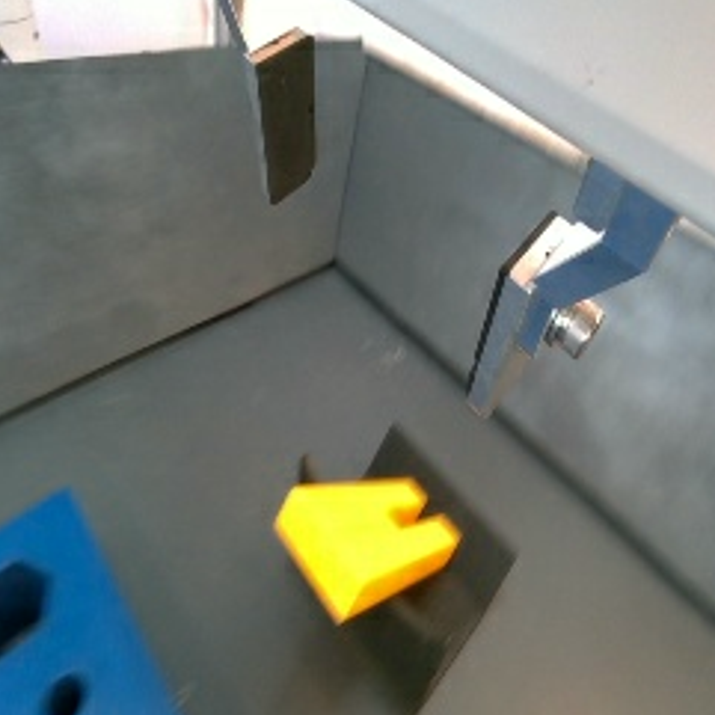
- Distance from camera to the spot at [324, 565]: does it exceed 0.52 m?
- no
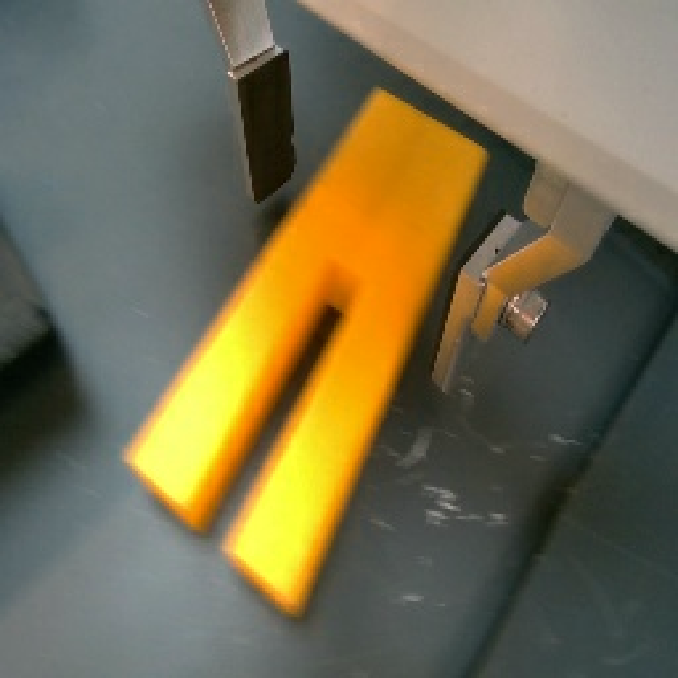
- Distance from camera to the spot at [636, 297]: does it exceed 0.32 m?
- no
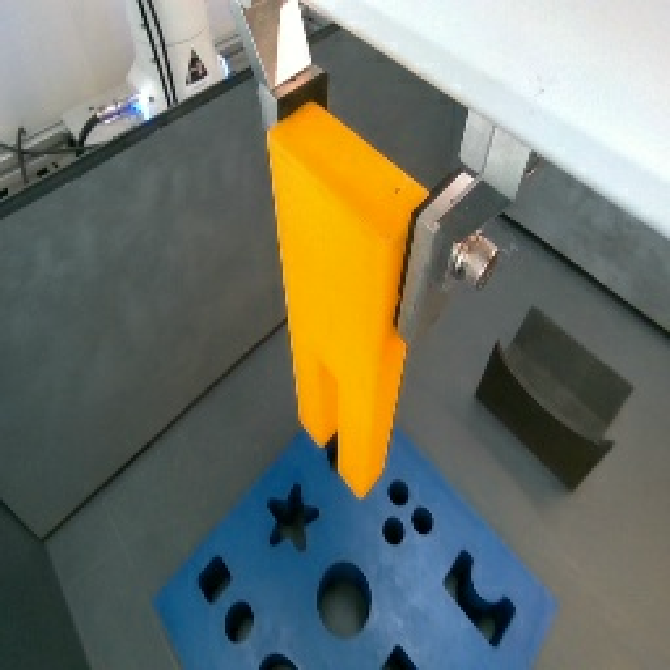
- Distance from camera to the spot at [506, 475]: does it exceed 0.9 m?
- no
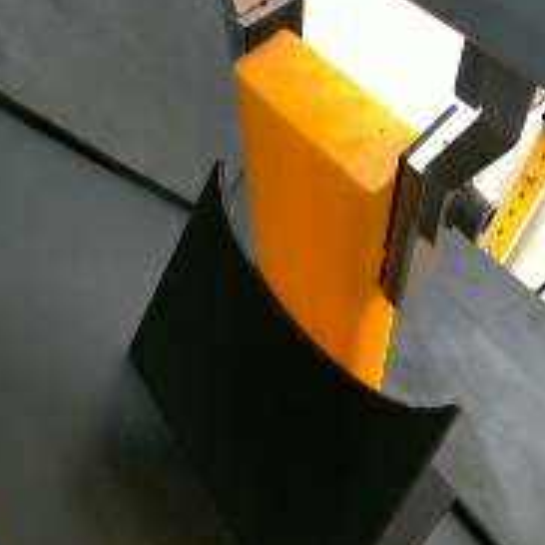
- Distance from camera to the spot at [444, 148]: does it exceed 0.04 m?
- yes
